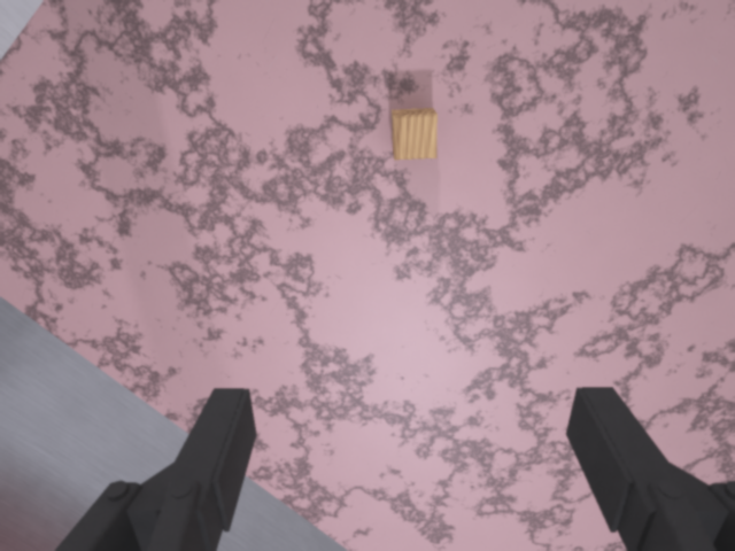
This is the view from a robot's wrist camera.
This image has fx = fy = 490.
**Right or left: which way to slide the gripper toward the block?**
right

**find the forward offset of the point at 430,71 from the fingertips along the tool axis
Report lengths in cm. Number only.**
27.2

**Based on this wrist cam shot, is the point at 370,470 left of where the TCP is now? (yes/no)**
Yes

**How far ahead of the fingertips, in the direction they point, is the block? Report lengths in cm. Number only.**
24.0

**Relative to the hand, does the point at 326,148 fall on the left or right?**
left

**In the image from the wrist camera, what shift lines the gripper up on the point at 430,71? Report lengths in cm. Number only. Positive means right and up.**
[+2.8, +7.3]

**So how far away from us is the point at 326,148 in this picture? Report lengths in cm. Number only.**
38.4

